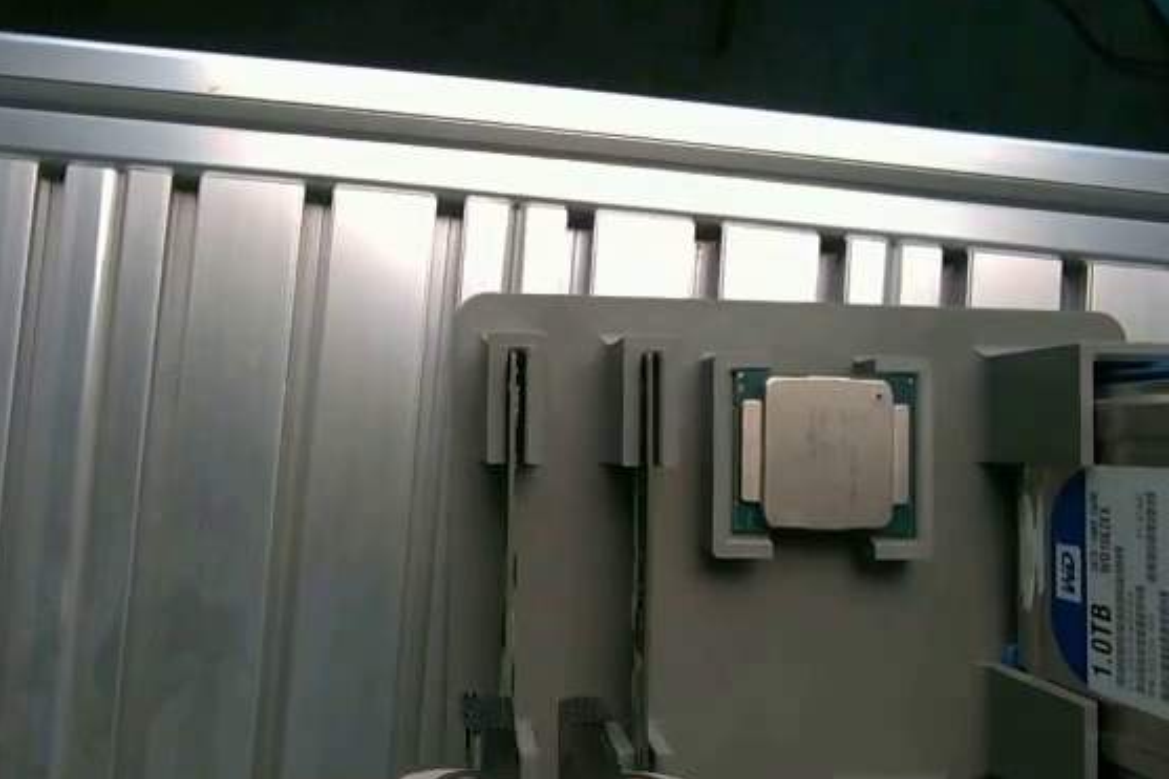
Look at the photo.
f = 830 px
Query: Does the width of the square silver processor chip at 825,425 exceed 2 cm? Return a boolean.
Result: true
